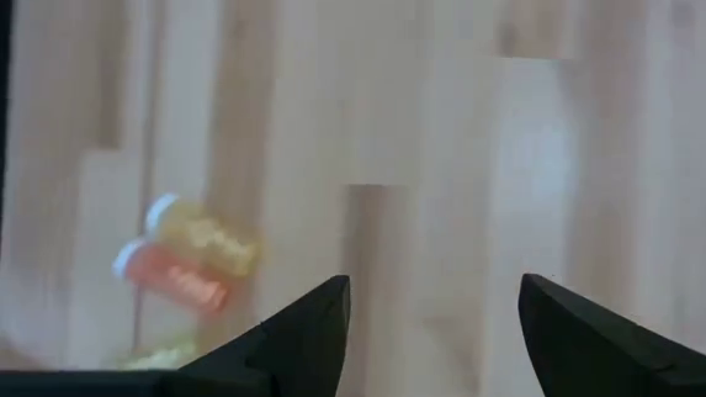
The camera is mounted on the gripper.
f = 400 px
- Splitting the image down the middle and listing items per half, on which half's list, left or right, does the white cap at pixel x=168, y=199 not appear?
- right
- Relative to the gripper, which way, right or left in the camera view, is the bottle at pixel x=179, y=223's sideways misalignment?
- left
